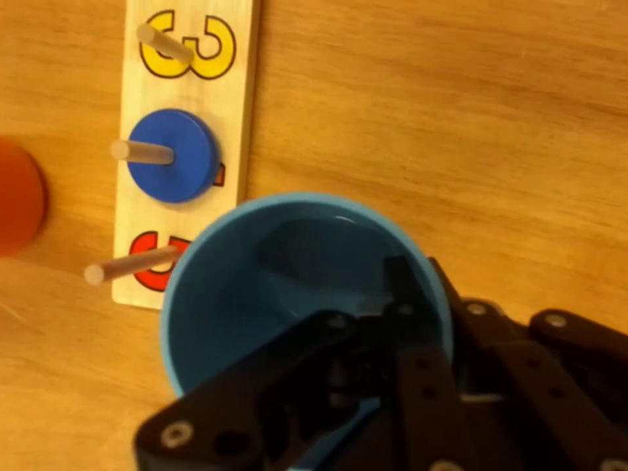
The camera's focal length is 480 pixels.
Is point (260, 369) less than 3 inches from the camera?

No.

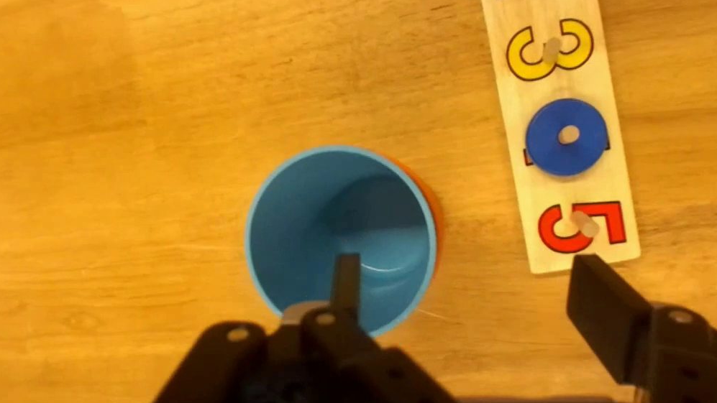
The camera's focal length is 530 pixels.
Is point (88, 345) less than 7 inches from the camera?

No.

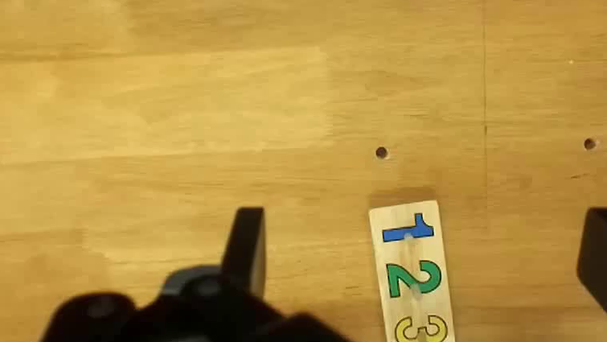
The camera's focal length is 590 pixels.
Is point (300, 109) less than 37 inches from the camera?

Yes.

